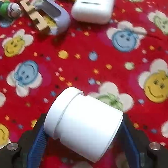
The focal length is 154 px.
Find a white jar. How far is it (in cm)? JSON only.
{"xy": [85, 121], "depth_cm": 9.1}
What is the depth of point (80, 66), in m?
0.147
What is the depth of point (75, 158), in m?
0.113
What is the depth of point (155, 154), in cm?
6.7
